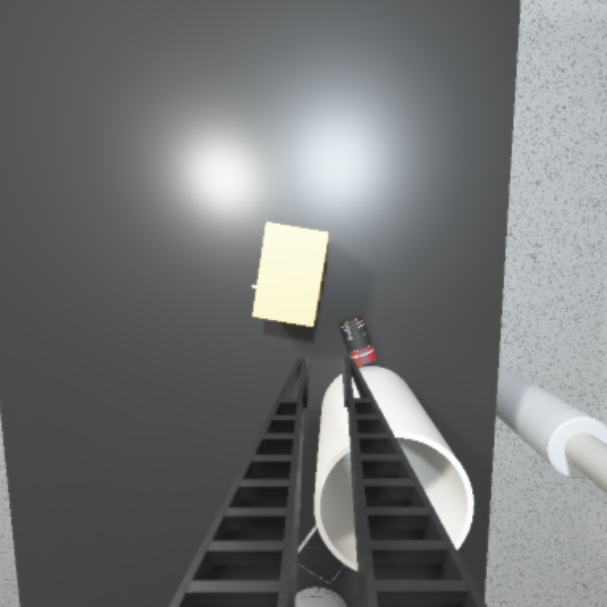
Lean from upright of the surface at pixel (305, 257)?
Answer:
90 deg
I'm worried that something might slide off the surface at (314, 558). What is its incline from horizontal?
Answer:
0 deg
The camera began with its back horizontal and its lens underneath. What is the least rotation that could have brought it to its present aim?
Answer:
7 deg
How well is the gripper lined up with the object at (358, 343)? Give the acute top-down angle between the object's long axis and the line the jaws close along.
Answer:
72 deg
